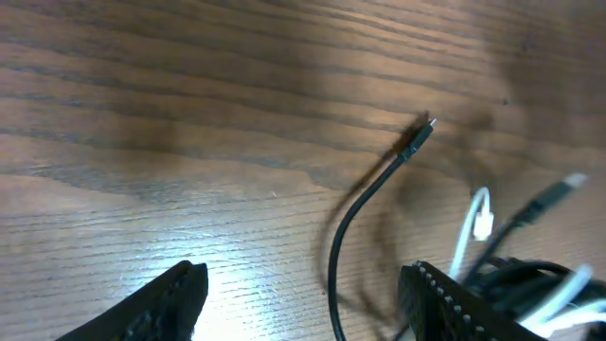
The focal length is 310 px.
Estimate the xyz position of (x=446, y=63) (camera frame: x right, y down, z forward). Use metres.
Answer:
(0.085, -0.065, 0.185)

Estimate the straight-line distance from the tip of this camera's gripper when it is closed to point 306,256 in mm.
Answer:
71

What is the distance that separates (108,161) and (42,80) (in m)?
0.037

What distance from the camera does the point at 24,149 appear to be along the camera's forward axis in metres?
0.115

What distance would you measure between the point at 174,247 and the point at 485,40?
0.218 meters

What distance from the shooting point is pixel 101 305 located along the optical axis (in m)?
0.131

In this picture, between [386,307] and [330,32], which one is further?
[386,307]

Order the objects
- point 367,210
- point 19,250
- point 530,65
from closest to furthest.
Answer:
point 19,250 < point 367,210 < point 530,65

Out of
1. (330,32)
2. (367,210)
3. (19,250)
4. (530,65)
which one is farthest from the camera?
(530,65)

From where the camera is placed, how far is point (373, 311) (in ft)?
0.615

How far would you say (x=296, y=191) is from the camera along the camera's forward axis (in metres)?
0.159

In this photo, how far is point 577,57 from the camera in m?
0.232

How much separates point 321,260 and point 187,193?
0.079 metres

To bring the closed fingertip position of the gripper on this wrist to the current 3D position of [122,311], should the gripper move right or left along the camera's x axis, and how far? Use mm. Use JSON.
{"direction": "left", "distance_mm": 37}

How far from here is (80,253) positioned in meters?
0.126

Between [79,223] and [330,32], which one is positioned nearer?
[79,223]

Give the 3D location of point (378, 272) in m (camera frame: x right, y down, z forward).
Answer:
(0.044, 0.061, 0.185)

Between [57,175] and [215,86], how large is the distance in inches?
2.83

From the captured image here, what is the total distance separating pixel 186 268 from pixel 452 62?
18.4cm

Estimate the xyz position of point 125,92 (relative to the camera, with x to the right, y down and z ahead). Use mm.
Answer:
(-74, -32, 125)

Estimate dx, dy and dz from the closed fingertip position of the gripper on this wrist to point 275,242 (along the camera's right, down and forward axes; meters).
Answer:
(-0.015, 0.003, 0.062)

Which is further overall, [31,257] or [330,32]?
[330,32]

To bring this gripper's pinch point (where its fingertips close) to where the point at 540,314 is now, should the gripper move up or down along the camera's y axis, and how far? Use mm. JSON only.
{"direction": "down", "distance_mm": 30}

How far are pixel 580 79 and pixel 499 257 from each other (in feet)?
0.501

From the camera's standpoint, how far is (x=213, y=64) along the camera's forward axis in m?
0.136

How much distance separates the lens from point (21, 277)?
4.70 inches

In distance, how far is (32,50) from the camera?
11.3 cm
